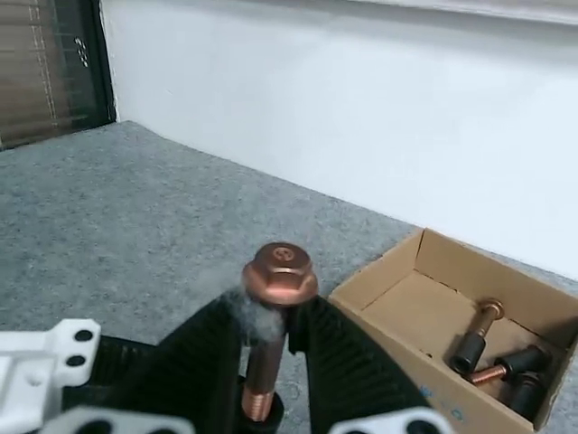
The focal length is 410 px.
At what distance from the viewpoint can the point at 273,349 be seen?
0.389 ft

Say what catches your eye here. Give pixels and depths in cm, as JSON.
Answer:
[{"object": "copper bolt", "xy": [281, 272], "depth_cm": 10.9}]

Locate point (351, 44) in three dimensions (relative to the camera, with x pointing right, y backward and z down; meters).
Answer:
(0.069, -0.558, -0.236)

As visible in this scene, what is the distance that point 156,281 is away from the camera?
41.5 cm

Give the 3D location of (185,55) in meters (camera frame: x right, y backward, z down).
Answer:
(-0.206, -0.732, -0.290)

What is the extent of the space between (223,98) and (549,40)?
19.28 inches

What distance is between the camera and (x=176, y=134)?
2.674 feet

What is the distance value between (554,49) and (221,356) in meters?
0.480

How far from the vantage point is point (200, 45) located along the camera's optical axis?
2.320 ft

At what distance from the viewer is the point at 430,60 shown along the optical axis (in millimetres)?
498

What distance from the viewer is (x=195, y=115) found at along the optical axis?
766mm

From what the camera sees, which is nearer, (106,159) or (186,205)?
(186,205)

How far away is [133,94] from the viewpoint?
2.793 ft

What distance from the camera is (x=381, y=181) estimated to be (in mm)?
595

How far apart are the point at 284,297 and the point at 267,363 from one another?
2.4cm

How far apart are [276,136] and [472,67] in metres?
0.315

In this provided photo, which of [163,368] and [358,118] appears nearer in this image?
[163,368]

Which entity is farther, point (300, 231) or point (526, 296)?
point (300, 231)
